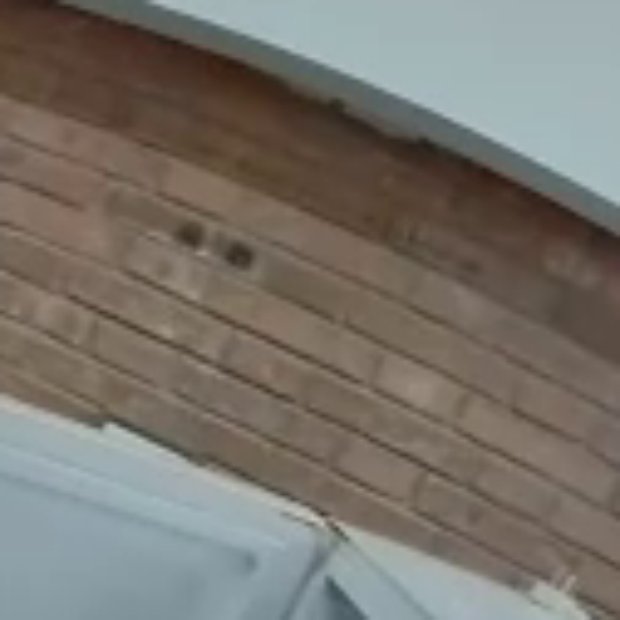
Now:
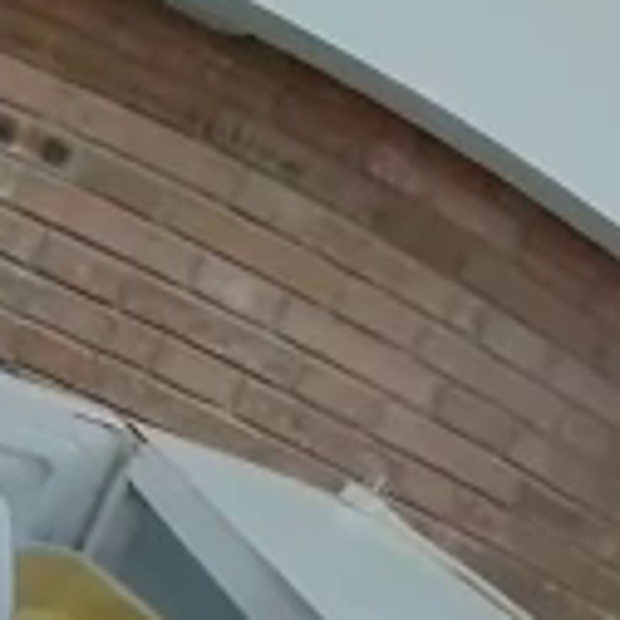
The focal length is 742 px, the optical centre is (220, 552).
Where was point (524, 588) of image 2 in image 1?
out of view
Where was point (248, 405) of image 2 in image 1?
[426, 500]
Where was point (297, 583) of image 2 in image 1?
out of view
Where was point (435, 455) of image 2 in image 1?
[612, 549]
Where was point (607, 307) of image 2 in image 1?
out of view
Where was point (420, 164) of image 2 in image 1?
[594, 259]
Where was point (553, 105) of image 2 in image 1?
out of view
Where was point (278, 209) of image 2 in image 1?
[455, 307]
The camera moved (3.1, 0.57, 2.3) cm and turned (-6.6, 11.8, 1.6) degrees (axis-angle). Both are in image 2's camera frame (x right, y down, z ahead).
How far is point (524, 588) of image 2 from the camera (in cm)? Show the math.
Same point in image 1: out of view, so can't triangulate
Estimated depth ≈ 107.1 cm
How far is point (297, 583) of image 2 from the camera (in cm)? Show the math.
Same point in image 1: out of view, so can't triangulate
Estimated depth ≈ 36.7 cm
